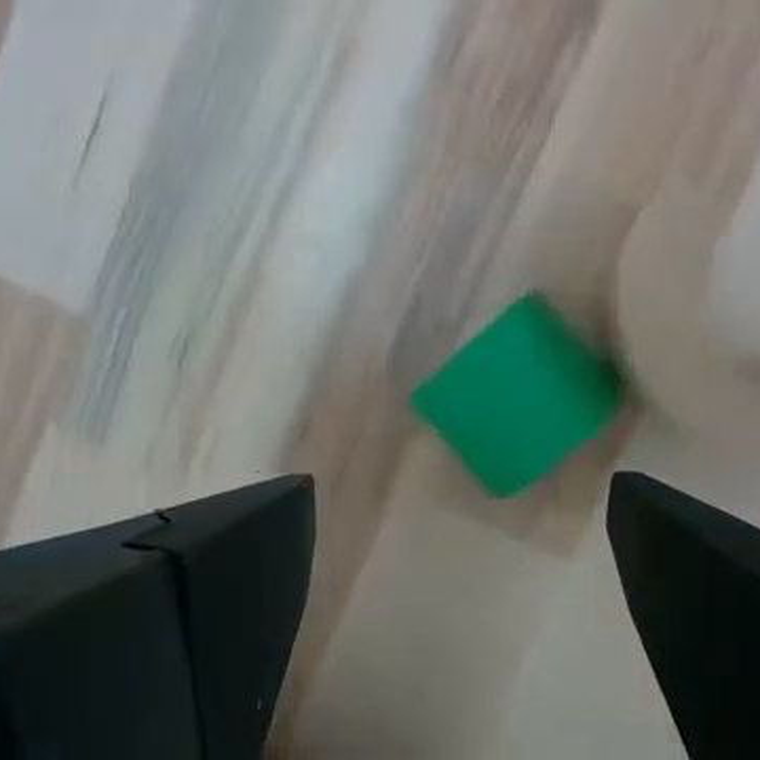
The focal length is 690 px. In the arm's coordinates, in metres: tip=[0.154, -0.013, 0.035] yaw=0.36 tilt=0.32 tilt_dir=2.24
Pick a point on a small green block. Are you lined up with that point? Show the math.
Small green block: pixel (518, 397)
Where the gripper would land: (467, 468)
Error right in the picture ≈ 0.011 m
Error up in the picture ≈ 0.015 m
Picture right, in the arm's axes = (cos(yaw), sin(yaw)) = (cos(0.36), sin(0.36)) = (0.936, 0.352)
Picture up, in the arm's axes = (-sin(yaw), cos(yaw)) = (-0.352, 0.936)
Move = error right × picture right + error up × picture up = 0.011 × (0.936, 0.352) + 0.015 × (-0.352, 0.936) = (0.005, 0.018) m
Goal = tip + move = (0.154, -0.013) + (0.005, 0.018) = (0.159, 0.005) m
Distance to move = √(0.005² + 0.018²) = 0.019 m
Lined up (within 0.02 m)? 0.019 < 0.02, so yes
